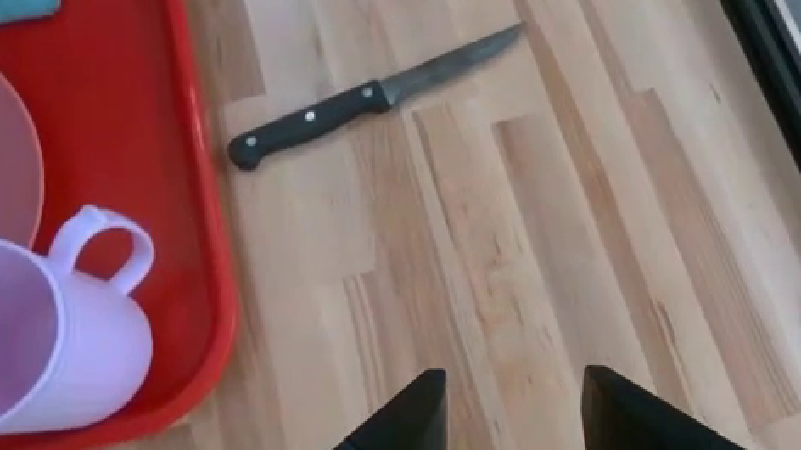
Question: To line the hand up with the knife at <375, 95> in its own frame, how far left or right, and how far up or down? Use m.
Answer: It's 0.065 metres left and 0.052 metres up in the gripper's frame.

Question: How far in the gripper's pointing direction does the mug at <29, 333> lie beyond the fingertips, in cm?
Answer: 17.3 centimetres in the pointing direction.

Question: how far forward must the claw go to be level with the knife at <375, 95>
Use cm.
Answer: The knife at <375, 95> is 27.8 centimetres ahead.

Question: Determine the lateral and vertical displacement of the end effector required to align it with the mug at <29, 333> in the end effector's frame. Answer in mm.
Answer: To center the mug at <29, 333> on the tool axis, the gripper moves 243 millimetres left and 66 millimetres down.

